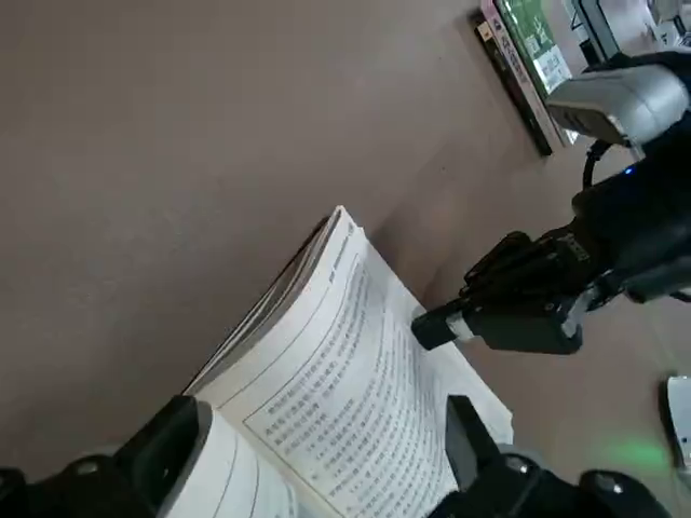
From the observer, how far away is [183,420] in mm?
128

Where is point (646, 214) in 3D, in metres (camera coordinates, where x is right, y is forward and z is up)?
(0.157, 0.218, 0.027)

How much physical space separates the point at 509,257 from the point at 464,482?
196 mm

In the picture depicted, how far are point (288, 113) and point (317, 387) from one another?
182mm

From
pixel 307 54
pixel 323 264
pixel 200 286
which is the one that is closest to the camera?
pixel 200 286

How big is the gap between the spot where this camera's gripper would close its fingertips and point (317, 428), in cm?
5.1

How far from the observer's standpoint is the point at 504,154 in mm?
513

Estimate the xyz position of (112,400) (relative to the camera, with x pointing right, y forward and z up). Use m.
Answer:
(-0.095, 0.169, -0.055)

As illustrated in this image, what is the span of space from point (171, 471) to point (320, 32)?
0.324m

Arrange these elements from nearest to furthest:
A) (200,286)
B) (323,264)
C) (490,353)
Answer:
1. (200,286)
2. (323,264)
3. (490,353)

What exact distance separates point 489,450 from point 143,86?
22.8 cm

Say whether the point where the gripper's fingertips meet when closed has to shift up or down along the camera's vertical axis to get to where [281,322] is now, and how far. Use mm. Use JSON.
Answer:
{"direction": "up", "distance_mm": 24}

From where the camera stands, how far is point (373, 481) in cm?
21.1

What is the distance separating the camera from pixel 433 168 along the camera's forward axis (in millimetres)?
390

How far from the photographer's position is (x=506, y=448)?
11.7 cm

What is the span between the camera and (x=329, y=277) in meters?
0.230

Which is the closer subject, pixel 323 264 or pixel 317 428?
pixel 317 428

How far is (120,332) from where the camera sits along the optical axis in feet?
0.583

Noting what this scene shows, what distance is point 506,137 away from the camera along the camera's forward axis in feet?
1.752

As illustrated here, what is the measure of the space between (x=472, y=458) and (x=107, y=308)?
0.154 metres

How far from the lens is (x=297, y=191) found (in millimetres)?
268

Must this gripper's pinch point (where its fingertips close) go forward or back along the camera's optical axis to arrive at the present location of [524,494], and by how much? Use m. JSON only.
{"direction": "back", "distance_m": 0.071}

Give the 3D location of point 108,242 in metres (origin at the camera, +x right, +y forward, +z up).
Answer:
(-0.106, 0.185, 0.010)

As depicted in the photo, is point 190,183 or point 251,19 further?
point 251,19

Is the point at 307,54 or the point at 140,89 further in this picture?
the point at 307,54

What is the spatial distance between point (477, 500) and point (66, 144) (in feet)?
0.681

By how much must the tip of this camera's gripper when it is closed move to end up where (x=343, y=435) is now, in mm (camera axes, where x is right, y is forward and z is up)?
(7, 50, -34)
